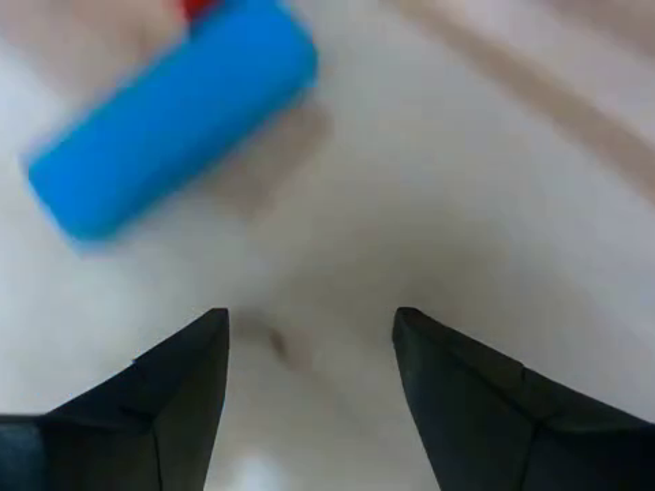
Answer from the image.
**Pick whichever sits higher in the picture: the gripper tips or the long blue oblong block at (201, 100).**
In the picture, the long blue oblong block at (201, 100) appears higher than the gripper tips.

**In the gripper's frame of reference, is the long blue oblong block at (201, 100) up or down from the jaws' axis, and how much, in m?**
Move 0.053 meters up.

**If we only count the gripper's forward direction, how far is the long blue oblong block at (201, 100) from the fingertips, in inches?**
0.4 inches forward.

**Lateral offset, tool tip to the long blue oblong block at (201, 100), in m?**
It comes to 0.026 meters to the left.

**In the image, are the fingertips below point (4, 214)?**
Yes.

